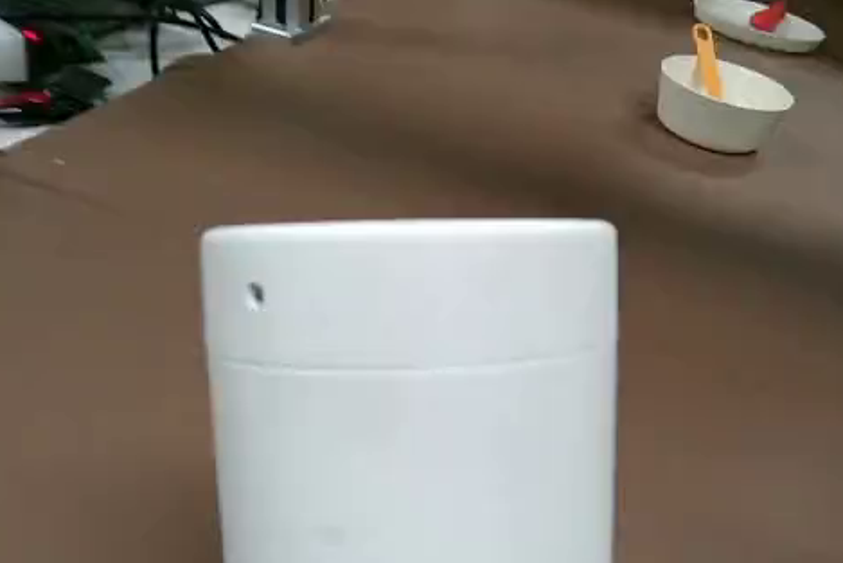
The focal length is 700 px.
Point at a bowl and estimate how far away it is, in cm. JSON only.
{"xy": [730, 125], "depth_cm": 57.9}
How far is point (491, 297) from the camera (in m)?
0.080
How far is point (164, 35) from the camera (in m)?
0.584
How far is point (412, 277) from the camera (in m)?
0.077
